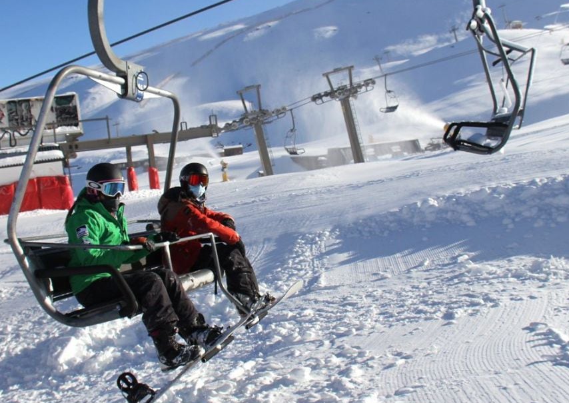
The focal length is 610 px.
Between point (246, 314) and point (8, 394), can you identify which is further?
point (8, 394)

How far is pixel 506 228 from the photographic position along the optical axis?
6.99m

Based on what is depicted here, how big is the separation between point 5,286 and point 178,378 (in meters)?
5.48

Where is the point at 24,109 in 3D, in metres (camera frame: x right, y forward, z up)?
(-11.34, 26.39, 4.02)

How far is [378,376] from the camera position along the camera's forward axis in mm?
3914

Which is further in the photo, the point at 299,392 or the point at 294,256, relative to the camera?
the point at 294,256

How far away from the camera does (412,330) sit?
15.7 ft

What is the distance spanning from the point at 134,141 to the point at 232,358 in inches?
764

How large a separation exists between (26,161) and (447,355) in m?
2.89

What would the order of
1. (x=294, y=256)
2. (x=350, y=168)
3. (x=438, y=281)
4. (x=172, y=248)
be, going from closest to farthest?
1. (x=172, y=248)
2. (x=438, y=281)
3. (x=294, y=256)
4. (x=350, y=168)

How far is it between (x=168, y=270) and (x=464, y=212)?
4623mm

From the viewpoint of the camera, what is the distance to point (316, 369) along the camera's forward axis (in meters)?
4.32

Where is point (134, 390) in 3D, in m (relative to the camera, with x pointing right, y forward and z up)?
(-0.97, 3.93, -1.23)

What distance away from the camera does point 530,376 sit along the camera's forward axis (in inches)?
136

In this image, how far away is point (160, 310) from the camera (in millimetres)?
3904

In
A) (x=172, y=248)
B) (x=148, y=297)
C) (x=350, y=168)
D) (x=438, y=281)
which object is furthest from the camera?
(x=350, y=168)

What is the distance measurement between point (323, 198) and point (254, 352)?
5338 mm

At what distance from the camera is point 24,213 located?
16.0 meters

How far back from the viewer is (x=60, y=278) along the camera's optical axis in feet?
13.3

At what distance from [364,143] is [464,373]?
47916 mm

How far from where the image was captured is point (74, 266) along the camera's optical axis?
3.60 metres

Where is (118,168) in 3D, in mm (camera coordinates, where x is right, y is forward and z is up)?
(-1099, 4019, 217)

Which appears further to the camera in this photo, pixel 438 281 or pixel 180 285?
pixel 438 281
